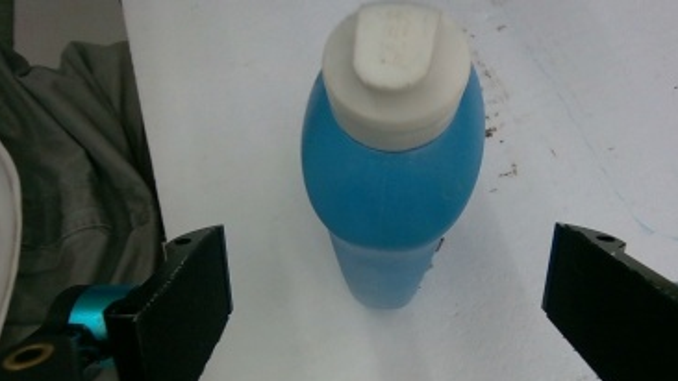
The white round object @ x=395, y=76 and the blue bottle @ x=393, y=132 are 1.3 centimeters apart.
